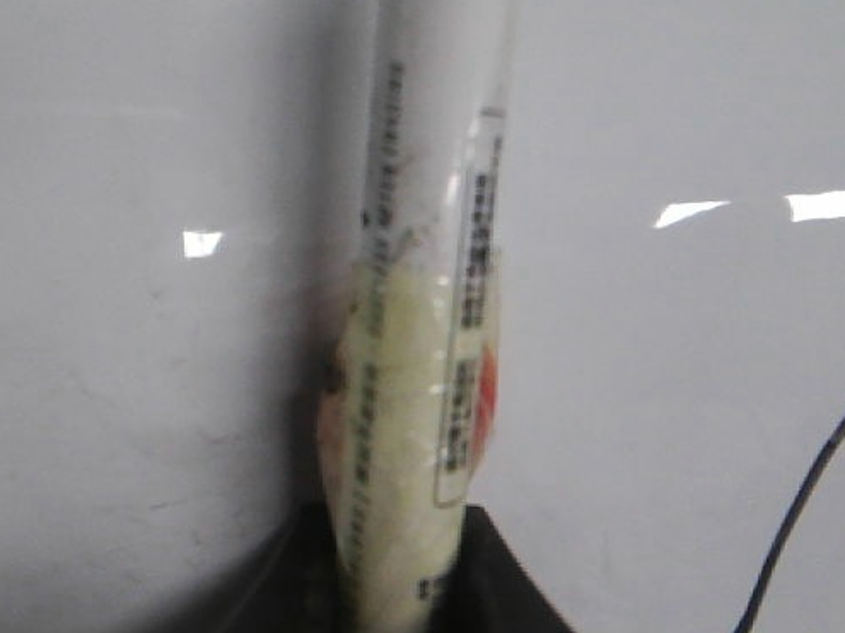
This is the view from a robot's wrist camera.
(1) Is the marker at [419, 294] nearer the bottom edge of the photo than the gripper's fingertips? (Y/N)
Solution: N.
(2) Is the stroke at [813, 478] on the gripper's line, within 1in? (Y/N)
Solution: N.
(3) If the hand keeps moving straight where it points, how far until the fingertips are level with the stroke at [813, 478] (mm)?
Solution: Around 20mm.
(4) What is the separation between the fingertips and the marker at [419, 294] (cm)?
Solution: Around 5.2cm.
